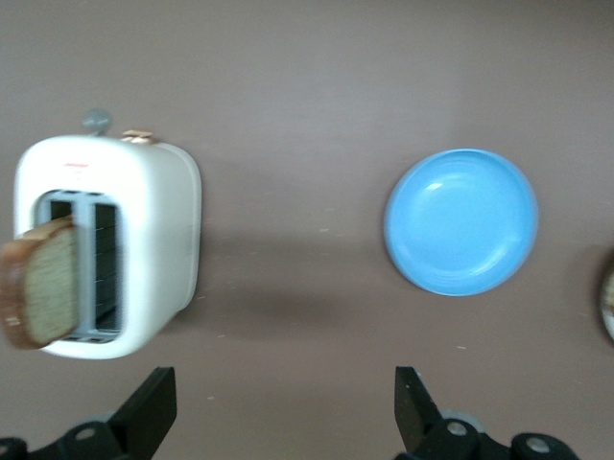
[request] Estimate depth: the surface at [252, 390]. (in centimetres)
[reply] ~55.5 cm
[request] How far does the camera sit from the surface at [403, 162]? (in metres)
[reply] ~0.504 m
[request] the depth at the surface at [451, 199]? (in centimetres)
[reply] ~50.5 cm
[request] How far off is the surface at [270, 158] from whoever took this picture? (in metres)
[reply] ~0.501 m
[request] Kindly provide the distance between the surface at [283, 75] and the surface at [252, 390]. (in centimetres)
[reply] ~45.1 cm
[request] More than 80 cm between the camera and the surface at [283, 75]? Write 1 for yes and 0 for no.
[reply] 0
